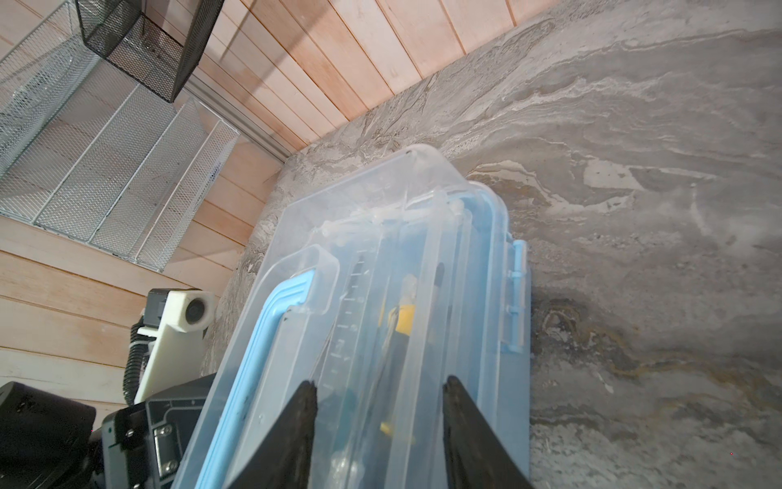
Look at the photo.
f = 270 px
In the approach direction, what's the distance between the fingertips and the blue handle near (289,294)? Answer in a sentence.
Answer:
The gripper's remaining advance to be level with the blue handle near (289,294) is 7.8 cm.
Identify whether the blue handle near (289,294) is left or right of the gripper in the image. Answer in a sentence.
Answer:
From the hand's current position, the blue handle near (289,294) is to the left.
